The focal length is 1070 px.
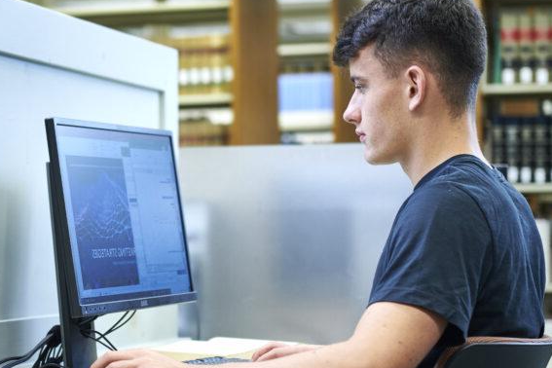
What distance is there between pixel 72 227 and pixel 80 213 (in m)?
0.04

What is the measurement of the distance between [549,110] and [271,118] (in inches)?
52.8

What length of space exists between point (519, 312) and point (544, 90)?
3342mm

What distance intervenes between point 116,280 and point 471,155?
1.90 feet

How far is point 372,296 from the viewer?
143cm

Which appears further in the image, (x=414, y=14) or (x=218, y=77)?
(x=218, y=77)

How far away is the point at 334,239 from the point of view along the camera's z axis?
230 centimetres

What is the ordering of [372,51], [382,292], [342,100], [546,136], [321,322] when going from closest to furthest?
[382,292] → [372,51] → [321,322] → [546,136] → [342,100]

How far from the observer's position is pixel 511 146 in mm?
4721

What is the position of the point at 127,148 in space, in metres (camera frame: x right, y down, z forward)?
(-0.25, -0.06, 1.80)

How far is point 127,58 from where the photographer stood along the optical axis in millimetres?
2154

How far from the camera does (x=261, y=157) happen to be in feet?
7.74

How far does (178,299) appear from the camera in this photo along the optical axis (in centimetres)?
189

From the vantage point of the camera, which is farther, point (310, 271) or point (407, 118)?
point (310, 271)

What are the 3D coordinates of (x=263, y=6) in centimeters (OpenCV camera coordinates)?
(-6, -89, 539)

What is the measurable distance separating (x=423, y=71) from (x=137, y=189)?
0.53 meters

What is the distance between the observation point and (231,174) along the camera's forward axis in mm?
2364

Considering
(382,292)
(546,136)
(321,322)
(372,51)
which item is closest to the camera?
(382,292)

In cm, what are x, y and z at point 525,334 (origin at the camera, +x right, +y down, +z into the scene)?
(34, 21, 149)

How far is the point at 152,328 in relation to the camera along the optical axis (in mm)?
2252

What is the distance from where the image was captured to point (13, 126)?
1.75 metres

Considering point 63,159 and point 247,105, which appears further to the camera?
point 247,105

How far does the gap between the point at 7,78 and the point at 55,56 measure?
152 mm
